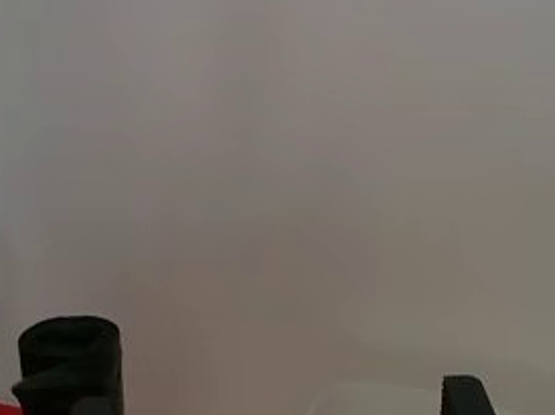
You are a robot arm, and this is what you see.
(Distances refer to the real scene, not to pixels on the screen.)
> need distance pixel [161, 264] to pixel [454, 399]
approx. 380 millimeters
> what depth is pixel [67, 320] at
approx. 380 millimeters
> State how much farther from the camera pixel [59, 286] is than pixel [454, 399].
approx. 390 millimeters
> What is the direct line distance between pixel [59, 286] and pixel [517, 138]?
approx. 317 millimeters
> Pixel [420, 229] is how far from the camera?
approx. 468 millimeters
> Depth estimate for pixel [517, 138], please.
approx. 435 millimeters
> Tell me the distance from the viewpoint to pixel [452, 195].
approx. 456 millimeters
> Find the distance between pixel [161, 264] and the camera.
approx. 523 millimeters
